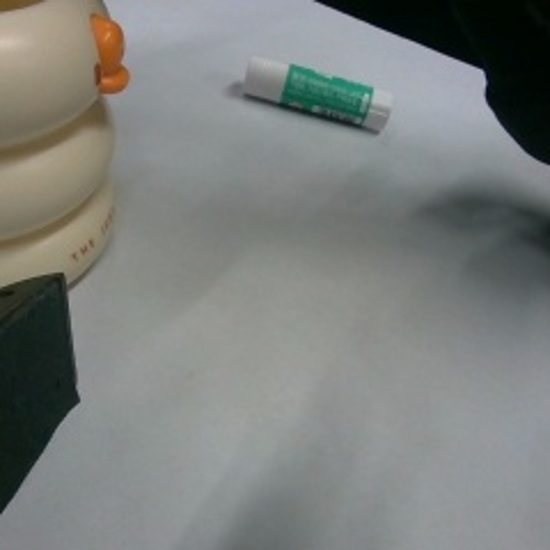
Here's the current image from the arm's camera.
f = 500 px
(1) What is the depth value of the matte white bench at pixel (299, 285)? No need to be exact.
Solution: ~22 centimeters
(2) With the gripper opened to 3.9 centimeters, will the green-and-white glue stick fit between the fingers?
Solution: yes
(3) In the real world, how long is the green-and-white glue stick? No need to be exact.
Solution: ~10 centimeters
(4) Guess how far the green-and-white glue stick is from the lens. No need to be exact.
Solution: ~32 centimeters
